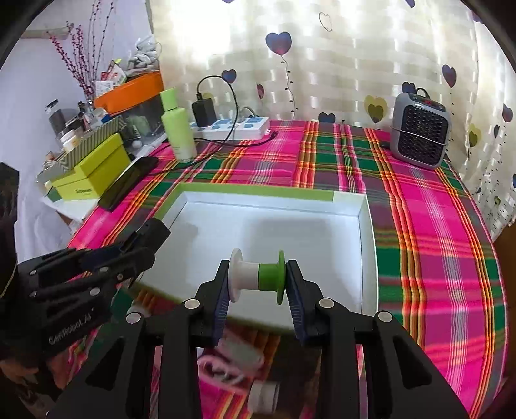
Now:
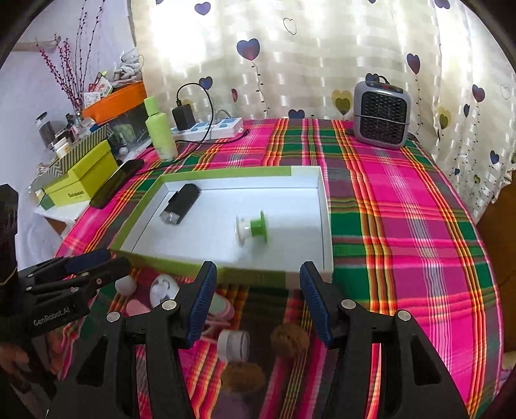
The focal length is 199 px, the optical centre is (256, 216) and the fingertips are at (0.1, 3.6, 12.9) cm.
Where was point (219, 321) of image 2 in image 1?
[248, 373]
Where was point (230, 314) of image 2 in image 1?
[260, 363]
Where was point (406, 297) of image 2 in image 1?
[433, 343]
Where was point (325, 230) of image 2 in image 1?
[368, 270]
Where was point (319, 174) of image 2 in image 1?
[363, 203]
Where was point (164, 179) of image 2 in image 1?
[183, 188]
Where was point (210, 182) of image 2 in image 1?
[238, 198]
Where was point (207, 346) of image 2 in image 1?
[230, 397]
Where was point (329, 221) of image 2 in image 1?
[375, 262]
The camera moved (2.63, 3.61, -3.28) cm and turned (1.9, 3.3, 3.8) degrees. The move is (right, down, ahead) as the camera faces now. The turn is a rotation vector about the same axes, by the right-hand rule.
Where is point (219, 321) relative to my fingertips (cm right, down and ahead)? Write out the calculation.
Match in image 1: (248, 373)
Lens distortion: too large to triangulate
Estimated depth ≈ 14.4 cm
Right of the camera ≈ -3.1 cm
Down from the camera ≈ 8.6 cm
From the fingertips = (right, down, depth) − fingertips = (-3.1, 8.6, 14.4) − (0.1, 3.6, 12.9) = (-3.2, 5.0, 1.5) cm
Between the fingers? no
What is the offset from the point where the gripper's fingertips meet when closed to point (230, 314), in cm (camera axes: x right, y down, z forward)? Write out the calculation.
Match in image 1: (260, 363)
Lens distortion: too large to triangulate
Estimated depth ≈ 15.1 cm
Right of the camera ≈ -2.2 cm
Down from the camera ≈ 8.2 cm
From the fingertips = (right, down, depth) − fingertips = (-2.2, 8.2, 15.1) − (0.1, 3.6, 12.9) = (-2.3, 4.6, 2.2) cm
Between the fingers? no
